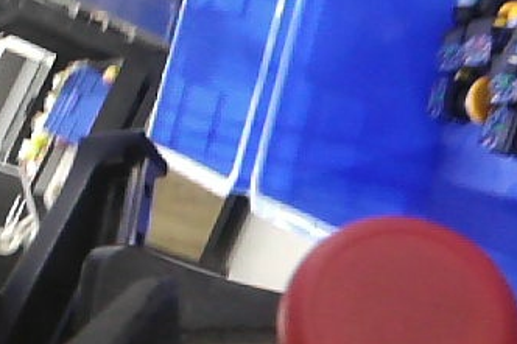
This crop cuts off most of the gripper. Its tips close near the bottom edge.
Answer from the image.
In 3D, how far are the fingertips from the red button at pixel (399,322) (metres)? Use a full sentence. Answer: The red button at pixel (399,322) lies roughly 0.004 m from the fingertips.
